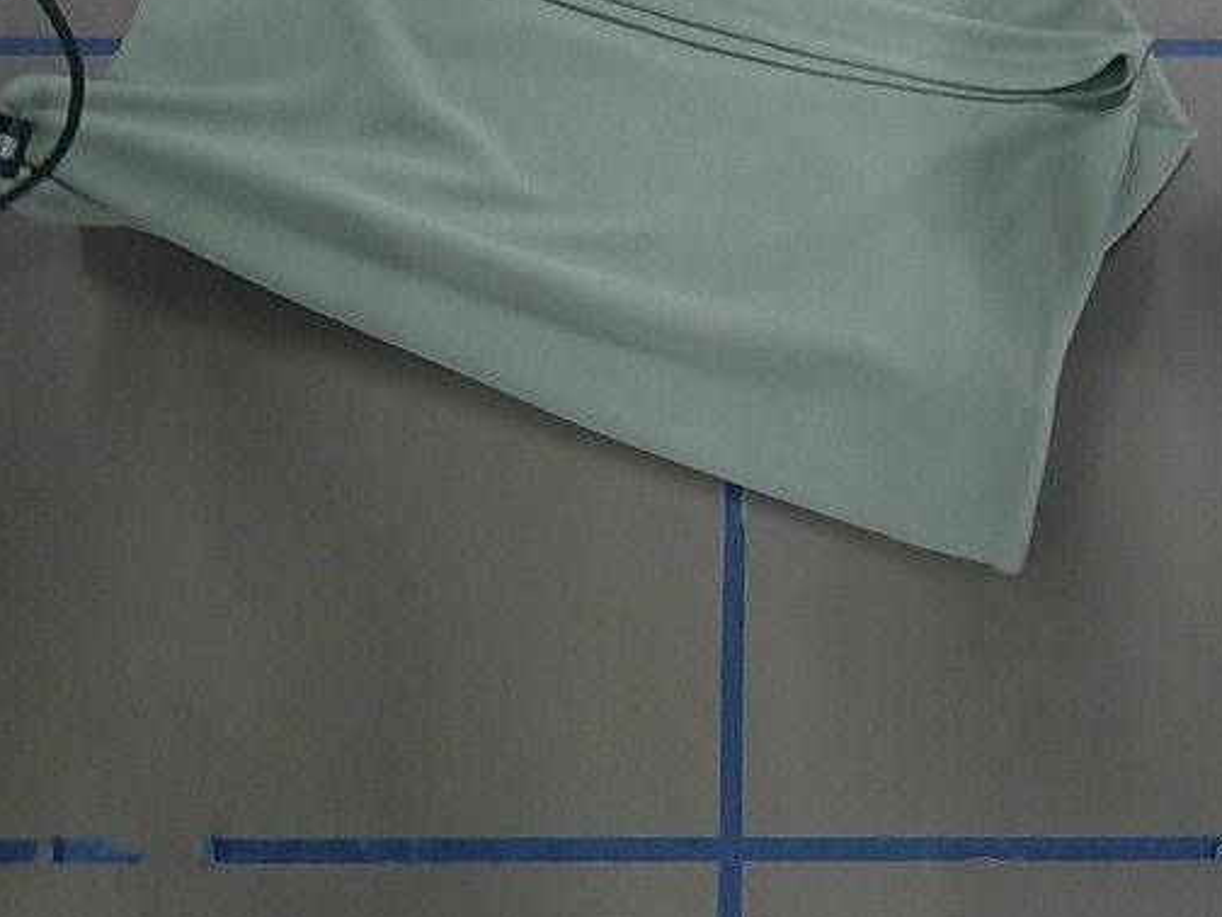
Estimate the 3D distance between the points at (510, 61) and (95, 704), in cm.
36.3
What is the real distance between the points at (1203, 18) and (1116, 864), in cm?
43.2
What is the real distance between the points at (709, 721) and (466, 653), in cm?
11.7
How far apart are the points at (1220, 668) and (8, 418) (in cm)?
59.1
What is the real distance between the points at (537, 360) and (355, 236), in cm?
10.7
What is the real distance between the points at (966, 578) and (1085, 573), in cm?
5.7
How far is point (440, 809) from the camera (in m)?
0.763
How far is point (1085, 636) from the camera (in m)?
0.792
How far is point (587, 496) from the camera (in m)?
0.816
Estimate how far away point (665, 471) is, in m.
0.817
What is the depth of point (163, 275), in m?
0.852
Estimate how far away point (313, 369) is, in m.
0.834
